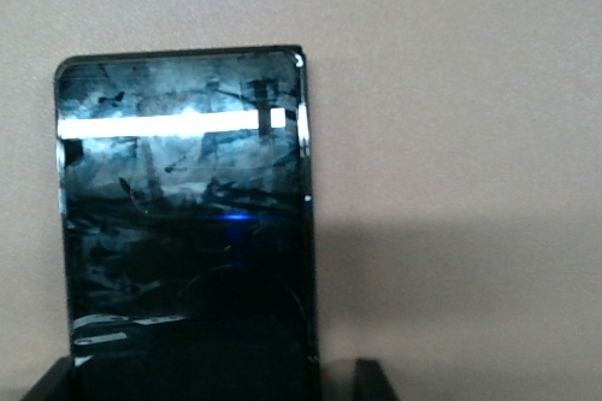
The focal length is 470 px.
(1) From the fingertips, how would one move along the gripper's axes to arrive at the phone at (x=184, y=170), in m? Tell me briefly.
Solution: About 0.009 m left, 0.072 m up and 0.024 m back.
